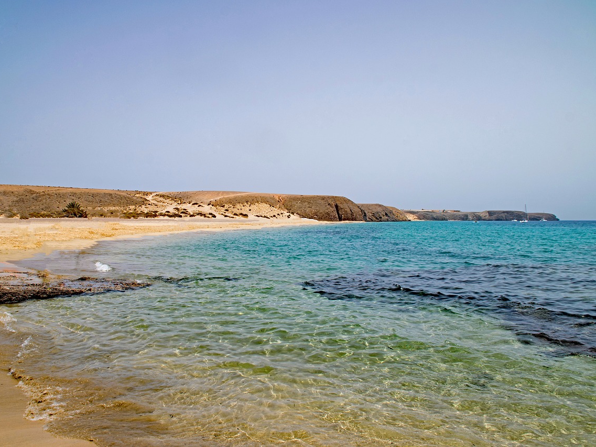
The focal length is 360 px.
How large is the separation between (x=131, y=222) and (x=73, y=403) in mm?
48225

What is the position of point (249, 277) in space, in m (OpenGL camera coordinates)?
(-1.96, -2.20, -14.40)

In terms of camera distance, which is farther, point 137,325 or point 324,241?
point 324,241

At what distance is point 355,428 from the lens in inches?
164

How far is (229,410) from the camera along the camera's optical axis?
4.50 meters

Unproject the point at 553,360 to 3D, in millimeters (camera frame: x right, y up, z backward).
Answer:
(4454, -2400, -6439)

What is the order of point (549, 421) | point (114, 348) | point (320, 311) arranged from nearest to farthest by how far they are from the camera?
point (549, 421), point (114, 348), point (320, 311)

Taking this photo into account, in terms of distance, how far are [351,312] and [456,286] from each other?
5.83 m

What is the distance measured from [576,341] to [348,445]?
6.23m

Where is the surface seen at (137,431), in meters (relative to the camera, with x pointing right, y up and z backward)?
(-1.76, -2.28, -3.90)

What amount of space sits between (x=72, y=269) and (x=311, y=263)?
11157 mm

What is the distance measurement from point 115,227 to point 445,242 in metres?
35.6

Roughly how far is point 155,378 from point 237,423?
1.84 meters

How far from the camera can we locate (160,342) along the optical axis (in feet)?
22.7

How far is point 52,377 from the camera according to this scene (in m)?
5.21

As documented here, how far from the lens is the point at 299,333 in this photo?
7.71 m

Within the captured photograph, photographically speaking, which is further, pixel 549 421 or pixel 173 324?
pixel 173 324

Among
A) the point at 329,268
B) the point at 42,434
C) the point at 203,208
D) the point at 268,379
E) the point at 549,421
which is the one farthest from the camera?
the point at 203,208

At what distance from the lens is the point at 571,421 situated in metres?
4.51

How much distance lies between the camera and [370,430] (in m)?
4.14

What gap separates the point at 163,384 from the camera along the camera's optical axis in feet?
16.9

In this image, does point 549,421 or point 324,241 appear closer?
point 549,421

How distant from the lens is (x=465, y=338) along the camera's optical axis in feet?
25.0
